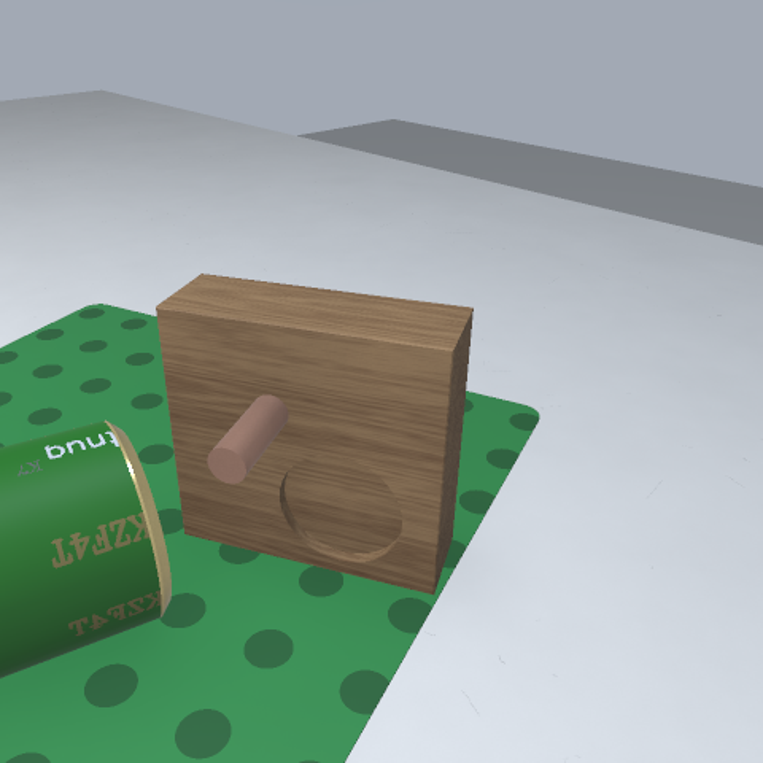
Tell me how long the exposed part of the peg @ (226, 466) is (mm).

approximately 36 mm

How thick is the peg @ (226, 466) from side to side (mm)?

approximately 14 mm

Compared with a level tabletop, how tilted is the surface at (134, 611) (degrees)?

approximately 73 degrees

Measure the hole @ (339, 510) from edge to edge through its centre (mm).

approximately 49 mm

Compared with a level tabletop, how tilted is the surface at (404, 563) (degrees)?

approximately 90 degrees

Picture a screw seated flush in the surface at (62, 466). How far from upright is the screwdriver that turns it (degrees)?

approximately 14 degrees

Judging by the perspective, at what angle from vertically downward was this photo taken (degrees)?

approximately 61 degrees

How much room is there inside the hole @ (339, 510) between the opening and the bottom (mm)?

approximately 5 mm

